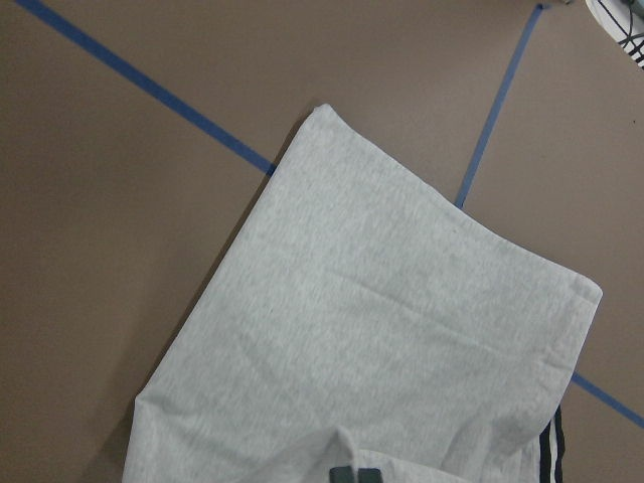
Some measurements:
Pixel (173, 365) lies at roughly 31 centimetres from the camera.
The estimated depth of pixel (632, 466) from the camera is 48 centimetres.
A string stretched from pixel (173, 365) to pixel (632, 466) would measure 48 centimetres.
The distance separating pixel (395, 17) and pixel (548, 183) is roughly 23 centimetres.
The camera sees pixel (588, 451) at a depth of 46 centimetres.
